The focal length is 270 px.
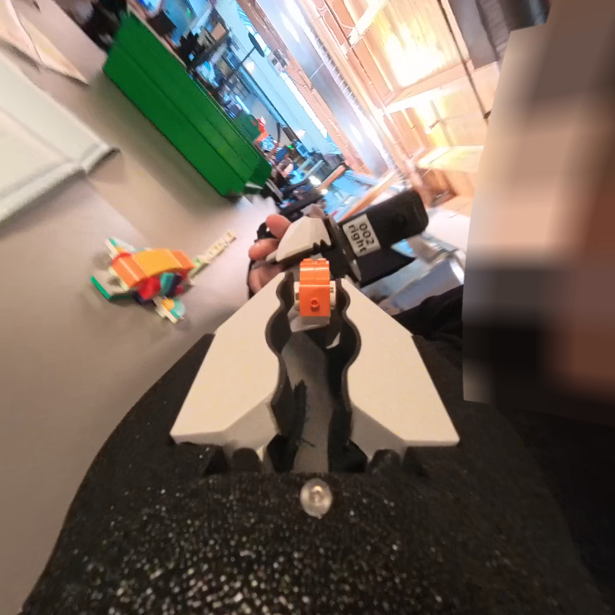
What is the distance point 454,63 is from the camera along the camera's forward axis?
3541 millimetres

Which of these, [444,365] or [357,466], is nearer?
[444,365]

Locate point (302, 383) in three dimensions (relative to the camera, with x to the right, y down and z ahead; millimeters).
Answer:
(-5, 79, 278)

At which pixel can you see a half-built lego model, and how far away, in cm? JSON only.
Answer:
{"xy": [147, 275], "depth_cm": 16.9}

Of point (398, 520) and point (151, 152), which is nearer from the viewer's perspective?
point (398, 520)

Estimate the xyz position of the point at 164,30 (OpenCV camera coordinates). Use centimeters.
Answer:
(-177.5, -344.0, 345.0)

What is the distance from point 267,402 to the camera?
0.071m

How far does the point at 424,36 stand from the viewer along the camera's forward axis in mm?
3658

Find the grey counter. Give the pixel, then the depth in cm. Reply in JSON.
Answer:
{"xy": [77, 352], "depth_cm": 12.8}

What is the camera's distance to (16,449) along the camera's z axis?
93 millimetres

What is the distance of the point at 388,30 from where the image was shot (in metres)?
4.134

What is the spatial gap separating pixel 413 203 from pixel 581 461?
0.730ft

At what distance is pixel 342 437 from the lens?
0.879 feet

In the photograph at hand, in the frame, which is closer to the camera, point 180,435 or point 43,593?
point 43,593

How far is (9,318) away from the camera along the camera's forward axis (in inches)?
4.61

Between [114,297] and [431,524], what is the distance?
0.608ft

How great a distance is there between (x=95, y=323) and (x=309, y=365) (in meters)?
0.219

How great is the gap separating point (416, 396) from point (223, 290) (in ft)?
0.794

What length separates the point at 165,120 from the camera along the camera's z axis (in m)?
0.480
